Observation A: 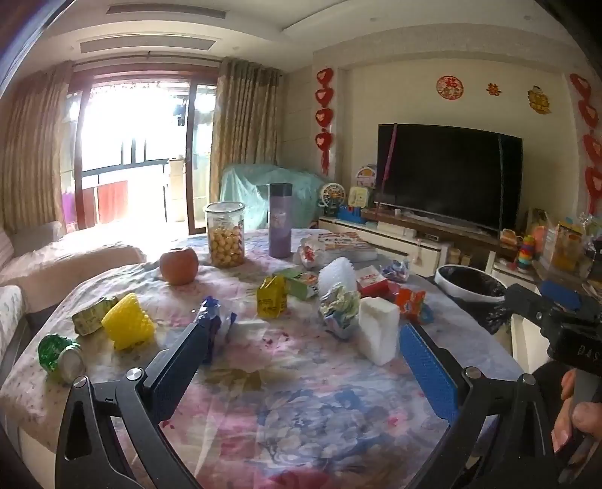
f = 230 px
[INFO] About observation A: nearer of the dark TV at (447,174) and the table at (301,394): table
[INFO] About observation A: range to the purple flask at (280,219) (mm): 604
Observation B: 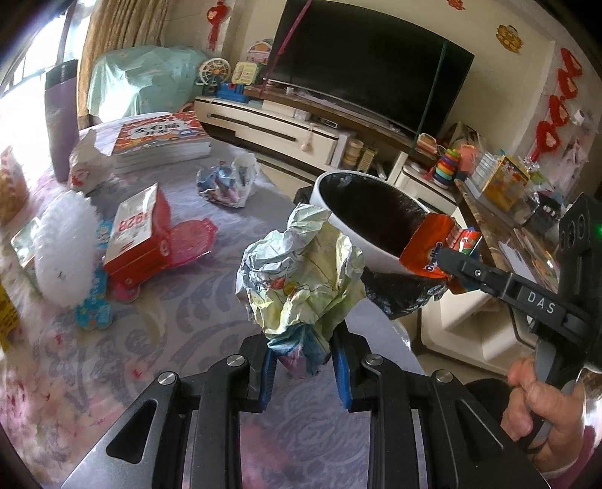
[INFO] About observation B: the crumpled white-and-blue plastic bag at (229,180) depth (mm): 227
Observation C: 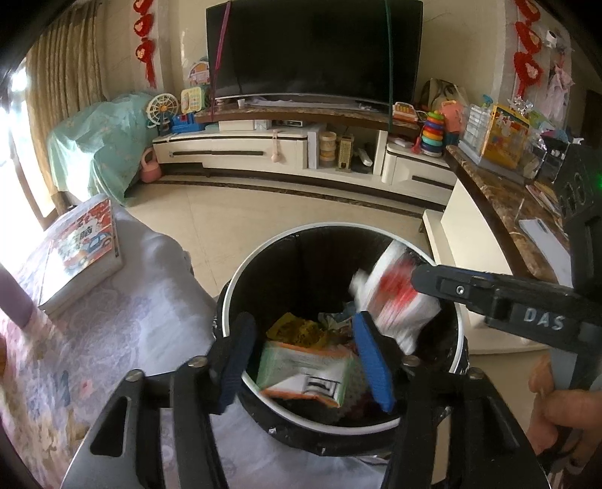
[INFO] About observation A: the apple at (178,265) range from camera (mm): 457
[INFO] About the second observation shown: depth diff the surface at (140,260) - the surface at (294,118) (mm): -1091
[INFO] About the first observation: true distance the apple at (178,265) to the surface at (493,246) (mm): 1659
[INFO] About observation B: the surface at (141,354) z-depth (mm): 122
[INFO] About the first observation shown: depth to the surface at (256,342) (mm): 323
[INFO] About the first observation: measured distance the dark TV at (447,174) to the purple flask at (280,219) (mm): 1445
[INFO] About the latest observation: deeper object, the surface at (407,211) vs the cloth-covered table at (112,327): surface at (407,211)
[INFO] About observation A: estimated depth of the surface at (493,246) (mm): 1148
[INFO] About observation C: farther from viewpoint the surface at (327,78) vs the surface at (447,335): surface at (327,78)
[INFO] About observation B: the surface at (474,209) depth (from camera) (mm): 649
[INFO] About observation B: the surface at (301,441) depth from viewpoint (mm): 115
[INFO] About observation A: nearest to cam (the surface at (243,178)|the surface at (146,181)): surface at (243,178)
